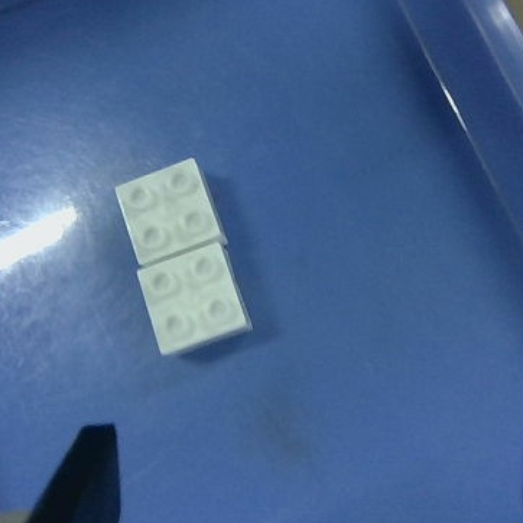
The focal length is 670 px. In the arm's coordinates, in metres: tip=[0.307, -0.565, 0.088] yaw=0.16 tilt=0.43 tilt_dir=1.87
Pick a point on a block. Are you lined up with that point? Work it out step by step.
Block: at (189, 289)
Spot straight below the gripper: (318, 428)
Offset right in the image ≈ -0.044 m
Offset up in the image ≈ 0.048 m
Image right, in the arm's axes = (cos(yaw), sin(yaw)) = (cos(0.16), sin(0.16)) = (0.987, 0.159)
Image up, in the arm's axes = (-sin(yaw), cos(yaw)) = (-0.159, 0.987)
Move = offset right × image right + offset up × image up = -0.044 × (0.987, 0.159) + 0.048 × (-0.159, 0.987) = (-0.051, 0.040) m
New position = tip + move = (0.307, -0.565) + (-0.051, 0.040) = (0.256, -0.525) m
Length of the move = √((-0.051)² + 0.040²) = 0.065 m
Lined up (within 0.02 m)? 0.065 ≥ 0.02, so no
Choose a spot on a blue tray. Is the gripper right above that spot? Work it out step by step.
Blue tray: at (281, 15)
Spot straight below the gripper: (318, 428)
Offset right in the image ≈ -0.009 m
Offset up in the image ≈ 0.168 m
Image right, in the arm's axes = (cos(yaw), sin(yaw)) = (cos(0.16), sin(0.16)) = (0.987, 0.159)
Image up, in the arm's axes = (-sin(yaw), cos(yaw)) = (-0.159, 0.987)
Move = offset right × image right + offset up × image up = -0.009 × (0.987, 0.159) + 0.168 × (-0.159, 0.987) = (-0.036, 0.164) m
New position = tip + move = (0.307, -0.565) + (-0.036, 0.164) = (0.271, -0.401) m
Length of the move = √((-0.036)² + 0.164²) = 0.168 m
Lined up (within 0.02 m)? 0.168 ≥ 0.02, so no
